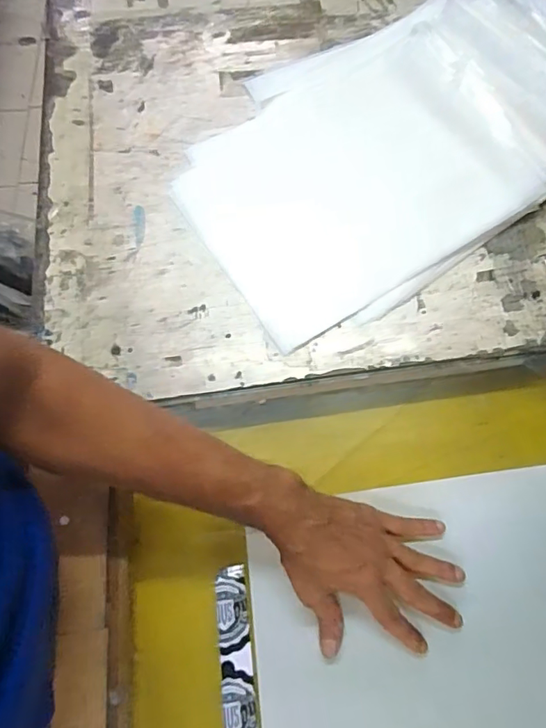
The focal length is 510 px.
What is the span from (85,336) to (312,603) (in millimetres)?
344

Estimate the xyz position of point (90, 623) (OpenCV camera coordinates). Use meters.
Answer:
(-0.155, 0.221, 0.472)

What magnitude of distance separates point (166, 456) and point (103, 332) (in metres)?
0.211

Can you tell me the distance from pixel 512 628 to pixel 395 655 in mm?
109

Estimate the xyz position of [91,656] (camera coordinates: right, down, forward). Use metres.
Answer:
(-0.151, 0.245, 0.464)

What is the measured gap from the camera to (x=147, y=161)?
62.3 cm

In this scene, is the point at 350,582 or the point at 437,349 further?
the point at 437,349

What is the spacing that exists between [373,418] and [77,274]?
363 millimetres

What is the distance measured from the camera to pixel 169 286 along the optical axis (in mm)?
575

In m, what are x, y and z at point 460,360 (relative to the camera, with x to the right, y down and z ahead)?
(0.201, -0.005, 0.535)

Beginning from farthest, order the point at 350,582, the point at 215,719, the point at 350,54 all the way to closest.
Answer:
1. the point at 350,54
2. the point at 215,719
3. the point at 350,582

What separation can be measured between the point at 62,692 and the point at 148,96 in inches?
25.39

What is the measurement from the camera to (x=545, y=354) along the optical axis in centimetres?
53.0

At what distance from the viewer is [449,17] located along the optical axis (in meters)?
0.601

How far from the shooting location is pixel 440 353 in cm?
53.7

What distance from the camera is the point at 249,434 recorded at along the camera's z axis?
56.3 cm

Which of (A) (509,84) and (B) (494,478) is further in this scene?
(A) (509,84)

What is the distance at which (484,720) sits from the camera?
0.444m

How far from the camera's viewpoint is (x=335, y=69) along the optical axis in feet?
2.119

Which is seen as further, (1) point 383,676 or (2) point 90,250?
(2) point 90,250

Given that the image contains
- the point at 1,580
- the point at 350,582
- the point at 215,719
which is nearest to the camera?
the point at 1,580

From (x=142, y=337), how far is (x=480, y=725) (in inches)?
18.52

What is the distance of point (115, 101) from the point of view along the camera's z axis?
65.2cm
